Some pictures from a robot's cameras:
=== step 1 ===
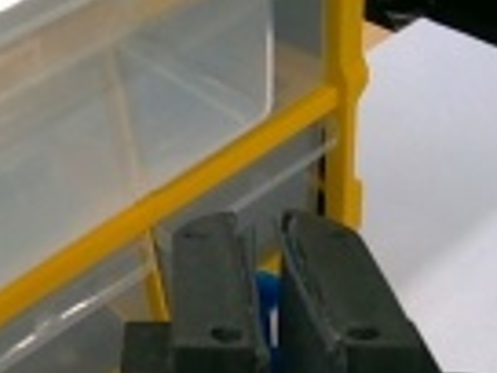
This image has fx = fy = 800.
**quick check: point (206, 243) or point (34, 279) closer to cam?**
point (206, 243)

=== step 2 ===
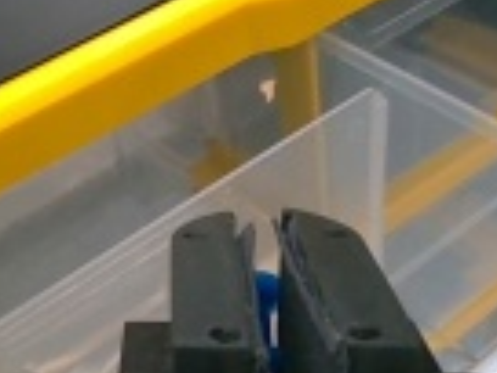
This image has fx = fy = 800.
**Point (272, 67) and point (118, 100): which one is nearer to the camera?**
point (118, 100)

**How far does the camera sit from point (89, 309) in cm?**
around 16.2 centimeters

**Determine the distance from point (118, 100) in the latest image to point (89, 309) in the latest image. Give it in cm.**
around 4.6 centimeters

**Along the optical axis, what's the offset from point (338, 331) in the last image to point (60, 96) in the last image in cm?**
around 8.3 centimeters

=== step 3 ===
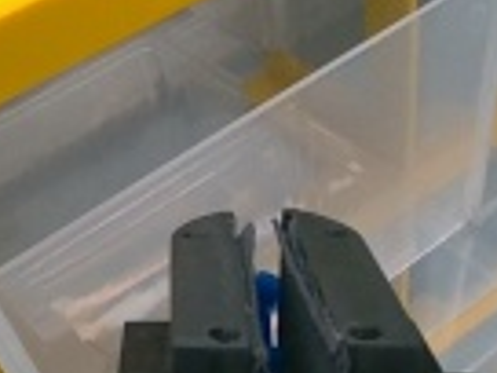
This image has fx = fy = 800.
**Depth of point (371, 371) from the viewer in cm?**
around 7.9 centimeters

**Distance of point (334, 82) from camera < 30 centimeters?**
yes

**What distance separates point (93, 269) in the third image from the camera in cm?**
around 12.5 centimeters

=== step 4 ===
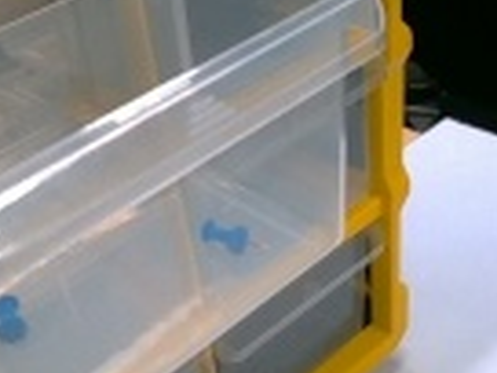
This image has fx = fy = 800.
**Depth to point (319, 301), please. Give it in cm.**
around 42.3 centimeters

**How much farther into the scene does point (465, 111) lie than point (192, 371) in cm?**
around 111.8 centimeters

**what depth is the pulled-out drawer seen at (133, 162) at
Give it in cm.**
around 15.1 centimeters

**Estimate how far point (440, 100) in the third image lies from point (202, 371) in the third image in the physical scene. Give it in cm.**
around 10.1 centimeters

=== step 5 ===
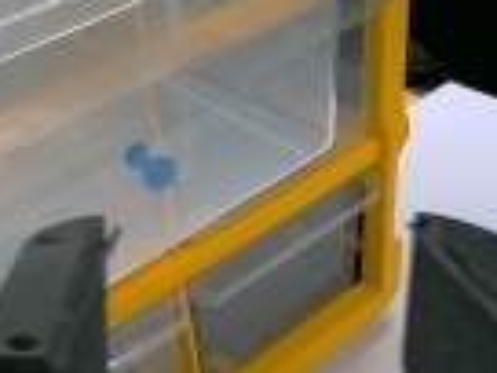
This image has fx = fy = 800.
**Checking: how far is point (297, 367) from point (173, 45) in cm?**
around 27.3 centimeters

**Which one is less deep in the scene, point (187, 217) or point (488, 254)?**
point (488, 254)

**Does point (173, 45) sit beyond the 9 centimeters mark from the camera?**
yes

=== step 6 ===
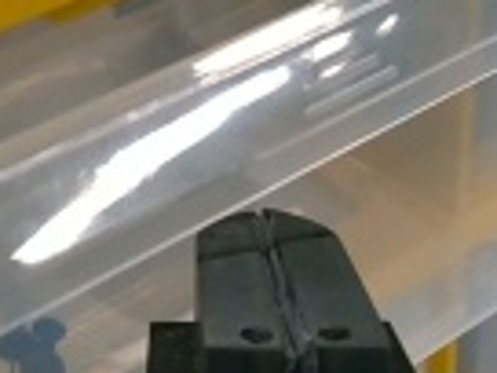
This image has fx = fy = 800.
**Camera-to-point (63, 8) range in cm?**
around 10.9 centimeters

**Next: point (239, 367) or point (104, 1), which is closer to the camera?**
point (239, 367)

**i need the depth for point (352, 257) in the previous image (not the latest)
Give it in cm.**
around 42.5 centimeters

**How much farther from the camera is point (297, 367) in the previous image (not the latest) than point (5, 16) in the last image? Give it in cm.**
30.5 centimeters

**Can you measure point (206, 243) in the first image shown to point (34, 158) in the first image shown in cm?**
around 8.0 centimeters

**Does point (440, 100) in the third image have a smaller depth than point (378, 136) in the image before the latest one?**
yes

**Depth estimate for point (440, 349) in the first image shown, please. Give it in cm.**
around 41.9 centimeters

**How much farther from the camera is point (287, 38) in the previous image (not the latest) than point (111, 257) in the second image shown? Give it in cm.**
2.6 centimeters

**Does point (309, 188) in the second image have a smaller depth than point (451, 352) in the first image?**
yes

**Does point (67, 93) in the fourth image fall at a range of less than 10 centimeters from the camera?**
no

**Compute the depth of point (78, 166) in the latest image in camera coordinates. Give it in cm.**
around 8.4 centimeters

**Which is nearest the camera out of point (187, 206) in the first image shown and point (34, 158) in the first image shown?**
point (34, 158) in the first image shown

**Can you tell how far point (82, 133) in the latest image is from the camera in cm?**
around 9.4 centimeters

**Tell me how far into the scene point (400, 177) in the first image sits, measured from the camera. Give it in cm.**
around 52.2 centimeters

